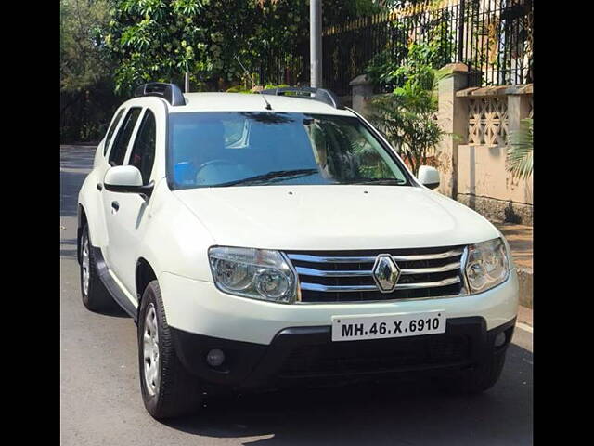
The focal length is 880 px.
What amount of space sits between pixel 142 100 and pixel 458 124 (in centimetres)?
697

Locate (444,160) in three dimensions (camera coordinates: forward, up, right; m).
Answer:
(12.82, 0.91, 2.14)

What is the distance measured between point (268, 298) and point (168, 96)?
2.29 metres

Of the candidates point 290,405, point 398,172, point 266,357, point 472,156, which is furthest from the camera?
point 472,156

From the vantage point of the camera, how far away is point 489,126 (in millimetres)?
11930

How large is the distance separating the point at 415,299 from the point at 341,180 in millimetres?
1383

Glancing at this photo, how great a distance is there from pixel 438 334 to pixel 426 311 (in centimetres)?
13

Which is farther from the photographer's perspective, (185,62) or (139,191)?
(185,62)

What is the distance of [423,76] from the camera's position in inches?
492

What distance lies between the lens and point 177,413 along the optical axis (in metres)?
4.53

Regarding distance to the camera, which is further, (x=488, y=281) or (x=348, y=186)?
(x=348, y=186)

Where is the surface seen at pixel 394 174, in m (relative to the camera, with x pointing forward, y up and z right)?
(5.76, 0.32, 0.64)

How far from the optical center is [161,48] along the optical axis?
16.8 m

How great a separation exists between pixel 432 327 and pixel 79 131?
1787 inches

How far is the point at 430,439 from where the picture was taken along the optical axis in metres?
4.40

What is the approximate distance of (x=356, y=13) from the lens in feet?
54.0

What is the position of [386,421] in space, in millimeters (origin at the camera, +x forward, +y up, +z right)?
(4641, -1044, 472)

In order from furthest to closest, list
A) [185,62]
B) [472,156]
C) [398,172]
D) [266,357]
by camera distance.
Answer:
[185,62]
[472,156]
[398,172]
[266,357]

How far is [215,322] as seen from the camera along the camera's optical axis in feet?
13.5

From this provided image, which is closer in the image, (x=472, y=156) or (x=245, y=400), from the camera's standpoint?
(x=245, y=400)

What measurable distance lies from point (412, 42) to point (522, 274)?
7.12m

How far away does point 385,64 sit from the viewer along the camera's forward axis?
1468 centimetres

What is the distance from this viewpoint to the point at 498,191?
11609mm
